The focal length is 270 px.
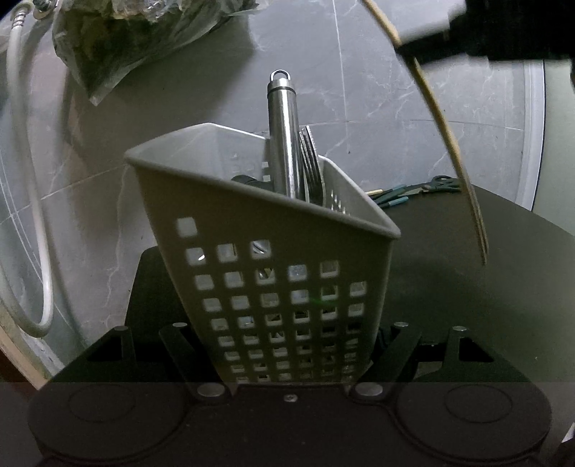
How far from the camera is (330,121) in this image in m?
0.407

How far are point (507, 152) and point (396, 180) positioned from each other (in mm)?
505

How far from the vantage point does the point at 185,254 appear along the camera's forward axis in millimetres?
72

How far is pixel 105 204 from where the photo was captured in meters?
0.339

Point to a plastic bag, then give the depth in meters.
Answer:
(144,40), 0.173 meters

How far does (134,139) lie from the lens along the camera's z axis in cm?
31.6

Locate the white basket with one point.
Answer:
(252, 230)

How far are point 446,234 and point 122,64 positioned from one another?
457mm

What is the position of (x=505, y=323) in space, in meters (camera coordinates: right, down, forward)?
(0.208, 0.077, 0.192)

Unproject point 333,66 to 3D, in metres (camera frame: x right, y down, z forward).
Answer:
(0.068, -0.289, 0.362)

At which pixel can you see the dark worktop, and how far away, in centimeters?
(467, 287), 24.5 centimeters

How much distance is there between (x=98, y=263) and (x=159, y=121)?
10.02 inches

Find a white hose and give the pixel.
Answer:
(33, 195)

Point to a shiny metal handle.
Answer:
(284, 133)

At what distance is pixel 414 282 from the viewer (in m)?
0.266

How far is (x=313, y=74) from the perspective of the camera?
0.361 m

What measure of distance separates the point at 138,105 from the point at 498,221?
59.5 cm

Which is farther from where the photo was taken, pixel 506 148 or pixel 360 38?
pixel 506 148

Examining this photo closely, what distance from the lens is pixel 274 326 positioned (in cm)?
8.6

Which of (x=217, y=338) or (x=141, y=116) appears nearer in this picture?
(x=217, y=338)

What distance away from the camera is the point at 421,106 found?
44.6 centimetres

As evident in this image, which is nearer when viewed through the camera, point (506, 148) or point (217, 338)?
point (217, 338)
